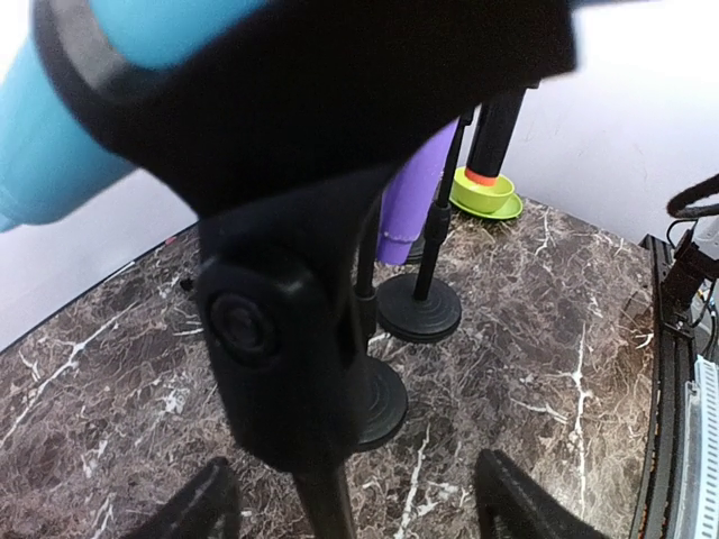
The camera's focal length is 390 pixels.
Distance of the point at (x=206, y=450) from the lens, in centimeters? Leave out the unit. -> 31.4
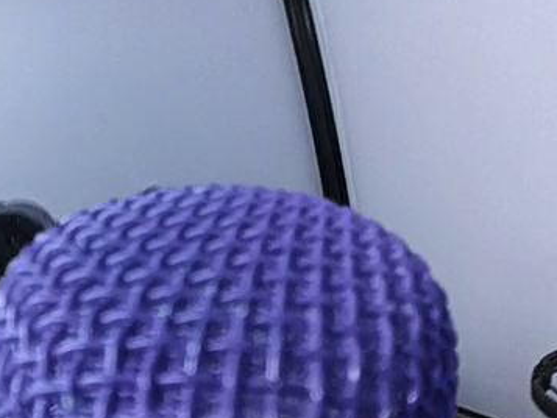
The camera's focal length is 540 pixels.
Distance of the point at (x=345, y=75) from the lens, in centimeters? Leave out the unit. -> 79.9
